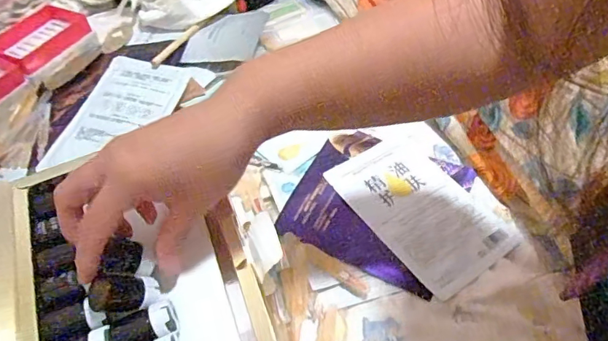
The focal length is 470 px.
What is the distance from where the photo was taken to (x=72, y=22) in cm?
66.9

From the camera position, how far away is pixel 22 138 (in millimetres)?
542

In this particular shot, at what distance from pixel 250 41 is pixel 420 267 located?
1.228ft

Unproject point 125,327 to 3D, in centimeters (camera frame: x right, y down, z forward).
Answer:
(-10.5, 9.3, 27.7)

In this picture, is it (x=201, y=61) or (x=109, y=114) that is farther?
(x=201, y=61)

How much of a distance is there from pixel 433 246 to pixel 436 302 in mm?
54

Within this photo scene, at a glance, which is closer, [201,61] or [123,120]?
[123,120]

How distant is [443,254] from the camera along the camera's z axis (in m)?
0.423

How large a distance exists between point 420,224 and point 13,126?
47.6cm

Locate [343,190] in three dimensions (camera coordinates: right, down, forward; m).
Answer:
(0.039, 0.020, 0.465)

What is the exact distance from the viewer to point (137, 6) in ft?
2.293

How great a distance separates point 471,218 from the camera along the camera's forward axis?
44.8 centimetres

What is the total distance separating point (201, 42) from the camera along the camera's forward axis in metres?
0.613

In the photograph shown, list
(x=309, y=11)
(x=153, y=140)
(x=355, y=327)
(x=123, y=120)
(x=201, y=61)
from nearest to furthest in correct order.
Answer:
(x=153, y=140) → (x=355, y=327) → (x=123, y=120) → (x=201, y=61) → (x=309, y=11)

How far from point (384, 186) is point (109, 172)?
0.906 feet

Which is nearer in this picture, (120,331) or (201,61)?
(120,331)

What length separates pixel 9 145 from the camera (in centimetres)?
53.4

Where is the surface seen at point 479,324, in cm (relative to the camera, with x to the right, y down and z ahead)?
(14.4, 12.6, 38.5)

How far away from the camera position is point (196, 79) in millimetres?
567

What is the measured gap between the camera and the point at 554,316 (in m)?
0.382

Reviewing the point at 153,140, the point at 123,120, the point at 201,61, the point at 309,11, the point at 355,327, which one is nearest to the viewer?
the point at 153,140

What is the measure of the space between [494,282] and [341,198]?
15.4 cm

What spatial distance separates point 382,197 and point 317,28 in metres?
0.294
